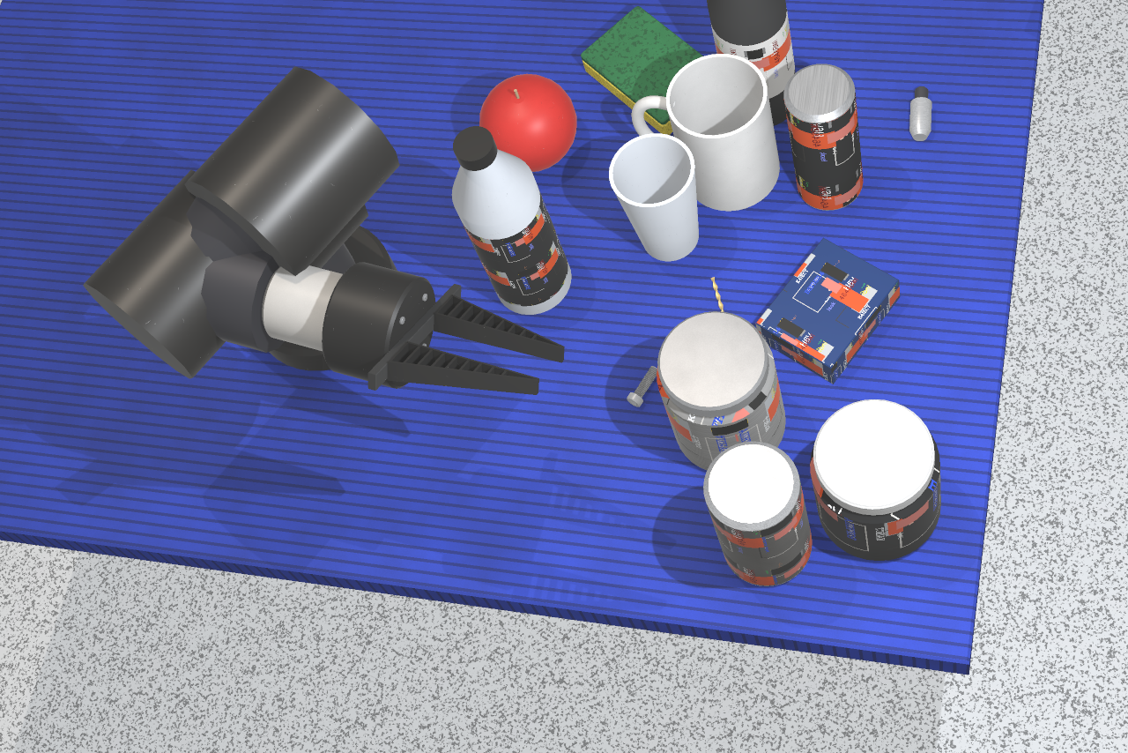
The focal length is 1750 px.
1. What distance separates the spot at pixel (760,127) from the camera (feet)? Number only.
4.4
2. Distance of the bolt at (642,388) from the lens (feet)? Number only.
4.5
3. Taking depth into account, what's the distance between the bolt at (642,388) and the plug at (920,115) (feet)? Number only.
1.0
4. If I drew a straight line from the cup at (654,182) to the can at (824,136), how long would it be (feet)? Number only.
0.5
5. Looking at this photo, what's the depth of the spot at pixel (711,6) (feet)? Number only.
4.4
6. Need depth of the cup at (654,182) from the camera. (Unit: feet) Number only.
4.6
7. What depth would a depth sensor at the camera report for the plug at (920,115) (feet)? Number only.
4.6
